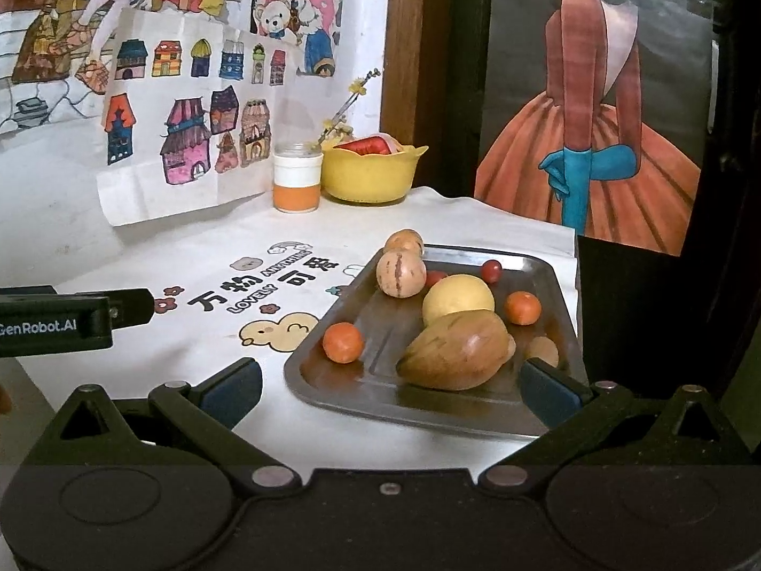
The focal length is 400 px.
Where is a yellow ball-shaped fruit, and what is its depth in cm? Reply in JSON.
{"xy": [458, 298], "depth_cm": 29.5}
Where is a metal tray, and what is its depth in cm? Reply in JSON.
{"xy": [552, 282], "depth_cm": 40.3}
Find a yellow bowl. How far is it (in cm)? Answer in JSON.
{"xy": [370, 175], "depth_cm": 66.2}
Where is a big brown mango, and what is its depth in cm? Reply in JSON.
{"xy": [455, 351], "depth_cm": 24.2}
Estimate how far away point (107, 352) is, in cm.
25.6
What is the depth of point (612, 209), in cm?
90.6
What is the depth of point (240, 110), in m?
0.53
